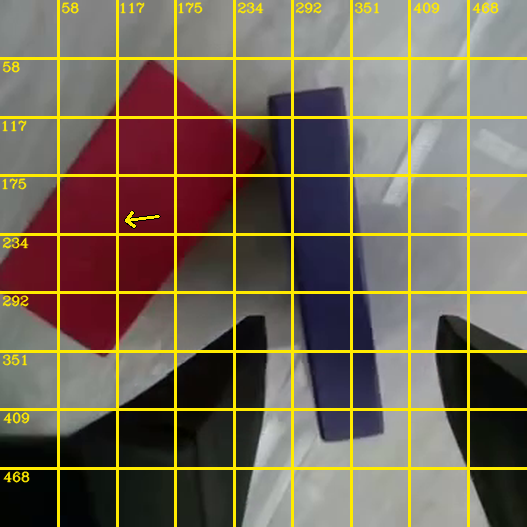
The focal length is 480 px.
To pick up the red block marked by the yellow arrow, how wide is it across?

2.9 cm

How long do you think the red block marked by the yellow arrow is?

5.9 cm

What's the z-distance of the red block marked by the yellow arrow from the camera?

10.3 cm

